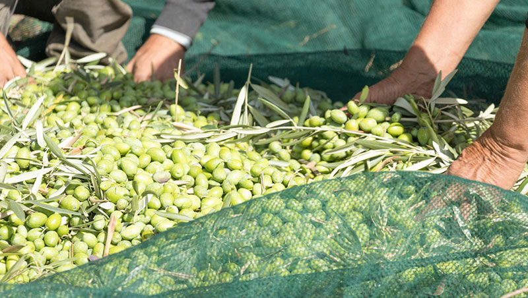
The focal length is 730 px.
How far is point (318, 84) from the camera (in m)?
1.40
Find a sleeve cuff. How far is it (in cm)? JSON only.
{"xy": [172, 35], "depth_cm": 144.8}
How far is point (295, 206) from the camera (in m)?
0.84
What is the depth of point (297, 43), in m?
1.64
